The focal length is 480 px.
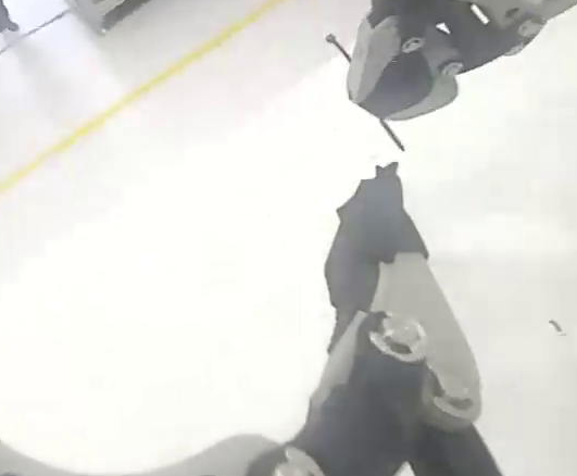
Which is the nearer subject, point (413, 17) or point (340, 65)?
point (413, 17)

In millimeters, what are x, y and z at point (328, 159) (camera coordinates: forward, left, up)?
(550, -36, 86)

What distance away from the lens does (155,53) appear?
2.437 meters

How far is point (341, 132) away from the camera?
0.569 meters

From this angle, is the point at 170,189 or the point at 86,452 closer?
the point at 86,452

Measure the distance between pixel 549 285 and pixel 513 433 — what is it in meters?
0.105

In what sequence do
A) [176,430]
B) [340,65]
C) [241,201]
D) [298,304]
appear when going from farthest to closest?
[340,65], [241,201], [298,304], [176,430]

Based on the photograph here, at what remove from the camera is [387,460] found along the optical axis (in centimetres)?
8.4

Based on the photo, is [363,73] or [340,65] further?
[340,65]

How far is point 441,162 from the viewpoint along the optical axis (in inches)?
20.01

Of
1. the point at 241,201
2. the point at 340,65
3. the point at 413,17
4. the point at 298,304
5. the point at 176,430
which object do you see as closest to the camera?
the point at 413,17

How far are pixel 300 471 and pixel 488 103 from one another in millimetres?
523

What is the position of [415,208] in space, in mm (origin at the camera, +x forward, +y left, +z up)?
(482, -98, 31)

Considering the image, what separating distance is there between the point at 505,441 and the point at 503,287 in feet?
0.343

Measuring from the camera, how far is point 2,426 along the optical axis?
1.465 ft

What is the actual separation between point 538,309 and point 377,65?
211 millimetres

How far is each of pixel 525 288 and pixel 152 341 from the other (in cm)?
28.8

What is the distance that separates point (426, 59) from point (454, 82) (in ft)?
0.061

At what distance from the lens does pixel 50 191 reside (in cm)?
194.1

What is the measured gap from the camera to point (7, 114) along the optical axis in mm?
2691

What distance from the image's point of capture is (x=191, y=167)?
24.09 inches

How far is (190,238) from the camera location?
0.535m

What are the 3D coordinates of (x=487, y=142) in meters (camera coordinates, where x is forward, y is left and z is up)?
(0.506, -0.161, 0.090)
